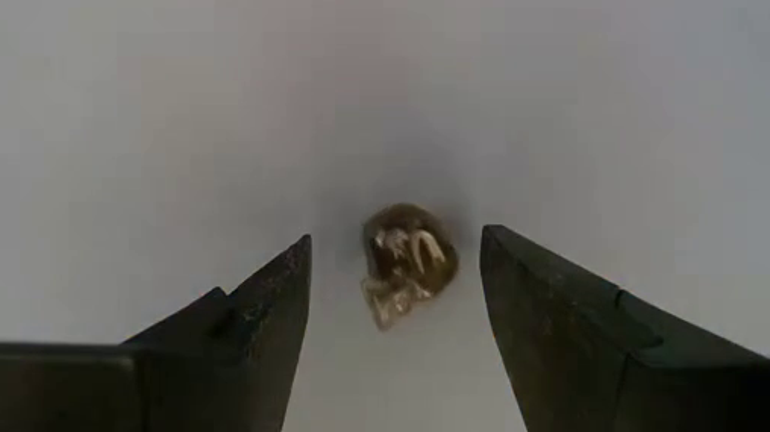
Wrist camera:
Tell me how wide the dark translucent skull trinket seen at (406, 261) is.
=> 0.020 metres
Range to the dark translucent skull trinket seen at (406, 261)?
Options: 0.024 metres | 0.050 metres | 0.103 metres
=> 0.103 metres
